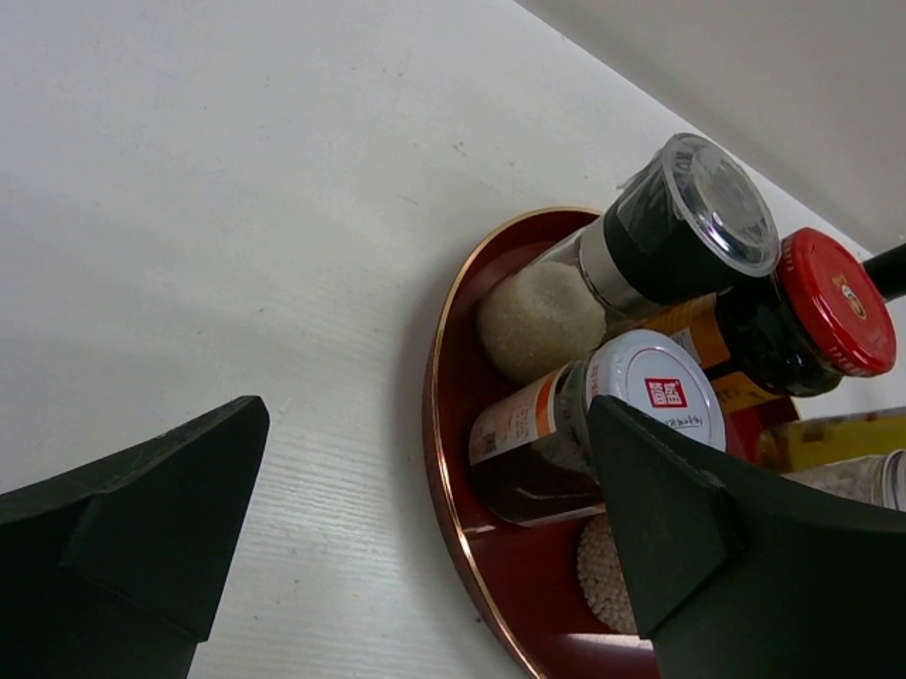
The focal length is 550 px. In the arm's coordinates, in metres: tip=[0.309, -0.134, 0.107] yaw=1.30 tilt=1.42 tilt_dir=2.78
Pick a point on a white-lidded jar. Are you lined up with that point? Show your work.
White-lidded jar: pixel (530, 446)
Spot straight below the gripper: (307, 488)
Offset right in the image ≈ 0.070 m
Offset up in the image ≈ 0.014 m
Image right, in the arm's axes = (cos(yaw), sin(yaw)) = (cos(1.30), sin(1.30)) = (0.267, 0.964)
Image up, in the arm's axes = (-sin(yaw), cos(yaw)) = (-0.964, 0.267)
Move = offset right × image right + offset up × image up = 0.070 × (0.267, 0.964) + 0.014 × (-0.964, 0.267) = (0.005, 0.071) m
Goal = tip + move = (0.309, -0.134) + (0.005, 0.071) = (0.314, -0.063) m
Length of the move = √(0.005² + 0.071²) = 0.071 m
Lined up (within 0.02 m)? 0.071 ≥ 0.02, so no
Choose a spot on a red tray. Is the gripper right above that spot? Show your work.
Red tray: pixel (517, 572)
Spot straight below the gripper: (307, 488)
Offset right in the image ≈ 0.100 m
Offset up in the image ≈ -0.025 m
Image right, in the arm's axes = (cos(yaw), sin(yaw)) = (cos(1.30), sin(1.30)) = (0.267, 0.964)
Image up, in the arm's axes = (-sin(yaw), cos(yaw)) = (-0.964, 0.267)
Move = offset right × image right + offset up × image up = 0.100 × (0.267, 0.964) + (-0.025) × (-0.964, 0.267) = (0.051, 0.090) m
Goal = tip + move = (0.309, -0.134) + (0.051, 0.090) = (0.360, -0.044) m
Length of the move = √(0.051² + 0.090²) = 0.103 m
Lined up (within 0.02 m)? 0.103 ≥ 0.02, so no
